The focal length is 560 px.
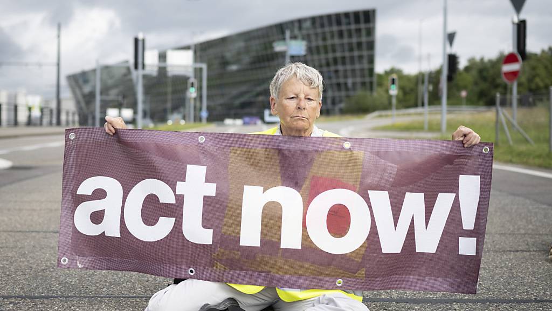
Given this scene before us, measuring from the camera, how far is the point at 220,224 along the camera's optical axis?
268 centimetres

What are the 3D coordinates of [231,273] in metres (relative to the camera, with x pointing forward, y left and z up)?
(2.64, 0.21, -0.56)

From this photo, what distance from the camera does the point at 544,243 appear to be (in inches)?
183

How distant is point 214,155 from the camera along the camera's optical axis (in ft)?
9.05

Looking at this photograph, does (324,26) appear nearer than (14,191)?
No

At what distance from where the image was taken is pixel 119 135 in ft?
9.28

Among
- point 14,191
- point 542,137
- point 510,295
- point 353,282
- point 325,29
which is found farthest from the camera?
point 325,29

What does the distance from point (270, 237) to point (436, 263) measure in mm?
814

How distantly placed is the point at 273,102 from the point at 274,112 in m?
0.05

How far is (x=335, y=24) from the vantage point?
63.8 m

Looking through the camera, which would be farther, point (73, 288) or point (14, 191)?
point (14, 191)

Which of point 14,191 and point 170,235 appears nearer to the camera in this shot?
point 170,235

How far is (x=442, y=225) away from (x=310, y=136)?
778 mm

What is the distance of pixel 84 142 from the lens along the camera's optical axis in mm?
2859

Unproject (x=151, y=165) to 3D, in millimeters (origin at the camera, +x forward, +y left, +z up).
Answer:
(2773, 616, -49)

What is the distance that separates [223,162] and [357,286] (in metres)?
0.87

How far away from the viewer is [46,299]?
3.09m

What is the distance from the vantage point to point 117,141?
112 inches

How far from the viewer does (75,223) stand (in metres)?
2.80

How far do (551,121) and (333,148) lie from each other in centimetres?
1063

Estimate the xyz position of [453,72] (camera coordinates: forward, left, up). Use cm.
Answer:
(2058, -653, 306)

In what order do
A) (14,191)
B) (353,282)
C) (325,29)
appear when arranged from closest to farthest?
(353,282)
(14,191)
(325,29)

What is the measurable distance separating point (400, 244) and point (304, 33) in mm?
66223
